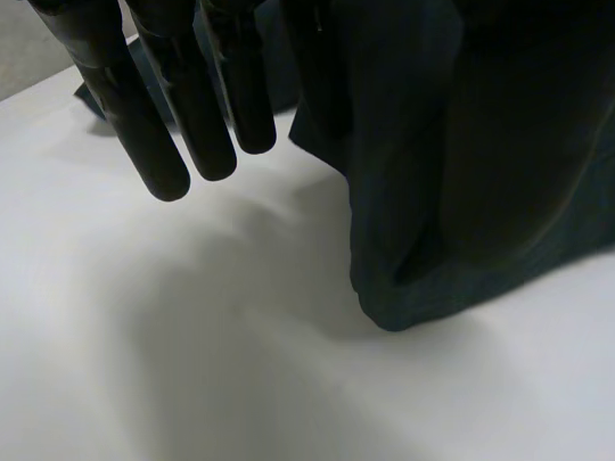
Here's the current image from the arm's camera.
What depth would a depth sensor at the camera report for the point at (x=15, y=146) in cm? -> 43.9 centimetres.
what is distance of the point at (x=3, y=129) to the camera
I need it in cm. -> 46.8 centimetres.
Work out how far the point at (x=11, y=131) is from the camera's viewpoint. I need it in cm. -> 46.1 centimetres.
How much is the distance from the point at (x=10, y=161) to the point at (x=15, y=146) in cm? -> 2.8 centimetres.
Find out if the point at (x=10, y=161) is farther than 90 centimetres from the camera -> No.
